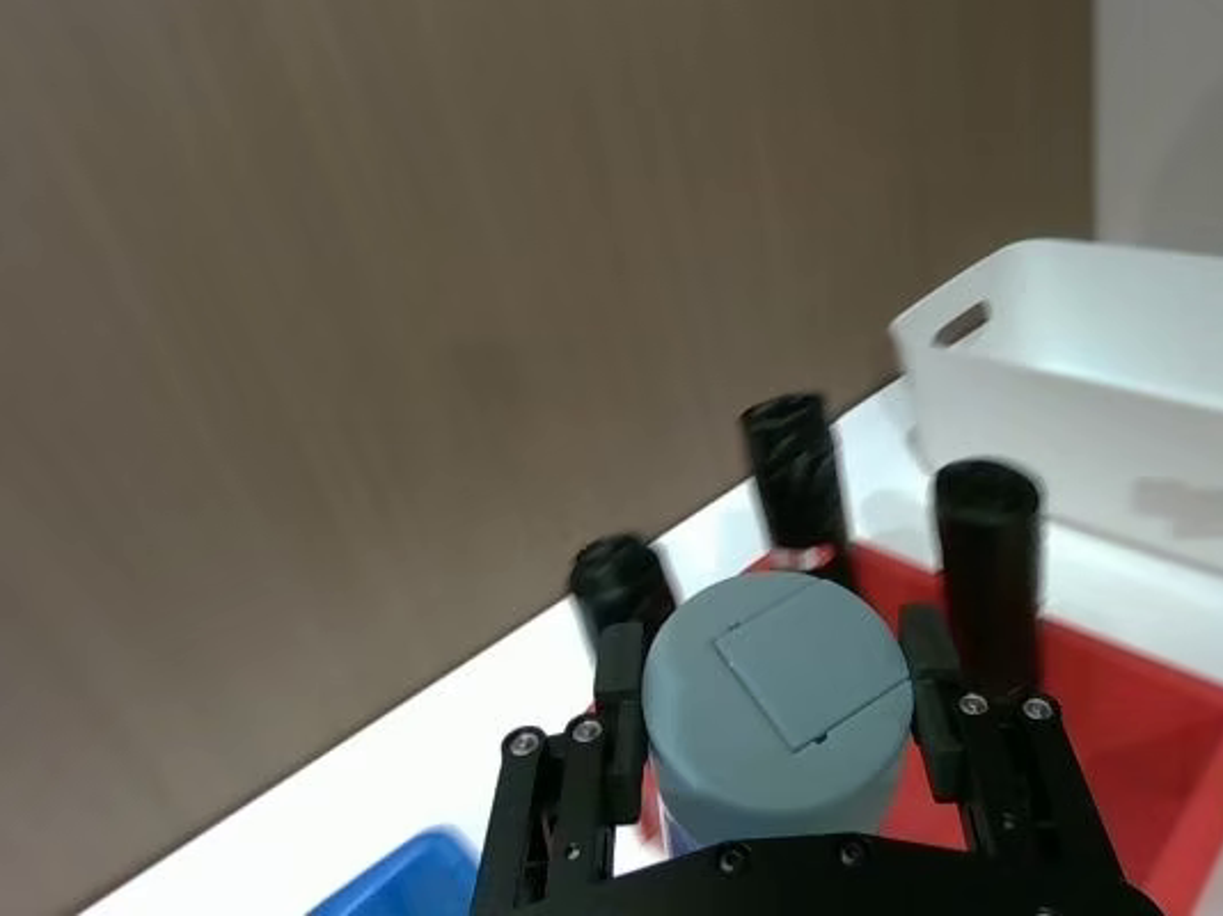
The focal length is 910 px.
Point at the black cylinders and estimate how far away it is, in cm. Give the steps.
Position in the image: (795, 470)
Edges: (760, 503), (838, 486)
Apparent size = √((838 − 760)² + (503 − 486)²) = 80 px
Real size ≈ 4.0 cm
Distance from the camera = focal length × real size ÷ apparent size = 910 × 4.0 ÷ 80 = 45.5 cm
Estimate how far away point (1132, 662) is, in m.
0.39
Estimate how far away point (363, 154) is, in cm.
46.3
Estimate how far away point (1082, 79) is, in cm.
87.2
